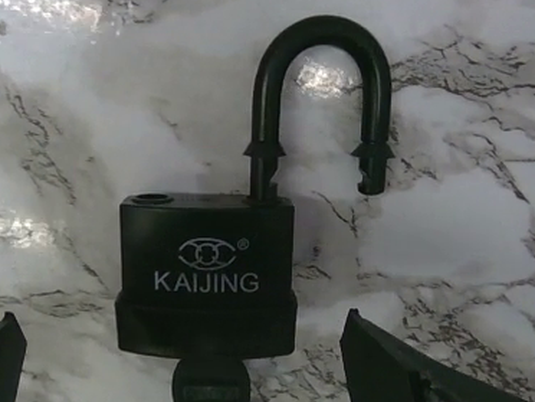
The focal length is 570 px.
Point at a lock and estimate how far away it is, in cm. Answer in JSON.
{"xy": [204, 258], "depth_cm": 16.7}
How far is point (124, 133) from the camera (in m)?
0.18
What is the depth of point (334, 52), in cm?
16.9
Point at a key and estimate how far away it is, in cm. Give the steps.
Pixel: (210, 385)
Endpoints: (171, 391), (249, 391)
Size in the image = 249 - 171 = 78 px
Actual size ≈ 2.6 cm
Depth = focal length * actual size / size in the image = 570 * 2.6 / 78 = 19.0 cm
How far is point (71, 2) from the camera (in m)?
0.17
